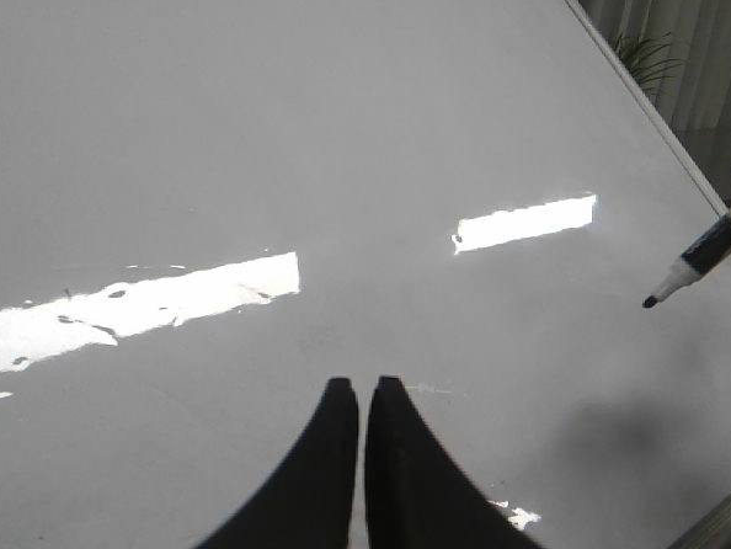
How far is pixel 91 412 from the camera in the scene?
246 millimetres

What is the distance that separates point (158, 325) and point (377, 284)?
119 mm

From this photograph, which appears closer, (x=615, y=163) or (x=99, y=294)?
(x=99, y=294)

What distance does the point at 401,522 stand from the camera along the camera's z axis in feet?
0.231

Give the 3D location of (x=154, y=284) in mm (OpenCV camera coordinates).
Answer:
(-96, 5, 278)

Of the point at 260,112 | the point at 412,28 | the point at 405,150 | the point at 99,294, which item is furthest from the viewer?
the point at 412,28

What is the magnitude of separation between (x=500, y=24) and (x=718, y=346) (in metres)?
0.315

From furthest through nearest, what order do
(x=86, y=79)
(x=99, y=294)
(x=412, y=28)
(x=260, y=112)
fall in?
(x=412, y=28), (x=260, y=112), (x=86, y=79), (x=99, y=294)

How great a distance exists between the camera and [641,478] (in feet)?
1.194

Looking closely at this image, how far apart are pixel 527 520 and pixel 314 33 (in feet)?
1.052

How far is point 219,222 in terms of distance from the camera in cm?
30.7

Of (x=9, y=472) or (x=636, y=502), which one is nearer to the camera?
(x=9, y=472)

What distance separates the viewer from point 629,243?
0.460 metres

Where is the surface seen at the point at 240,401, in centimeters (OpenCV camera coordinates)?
(-5.6, 5.7, 27.4)

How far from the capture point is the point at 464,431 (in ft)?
1.062

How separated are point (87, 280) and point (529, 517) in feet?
0.802

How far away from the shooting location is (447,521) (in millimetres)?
71

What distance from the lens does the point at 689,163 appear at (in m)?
0.561

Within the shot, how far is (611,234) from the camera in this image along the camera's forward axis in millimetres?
456

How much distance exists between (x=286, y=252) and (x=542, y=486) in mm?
185

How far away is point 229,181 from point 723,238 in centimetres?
24.3

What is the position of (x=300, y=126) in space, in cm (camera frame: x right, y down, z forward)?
(-3.9, -8.9, 36.1)

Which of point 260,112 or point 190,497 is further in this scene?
point 260,112
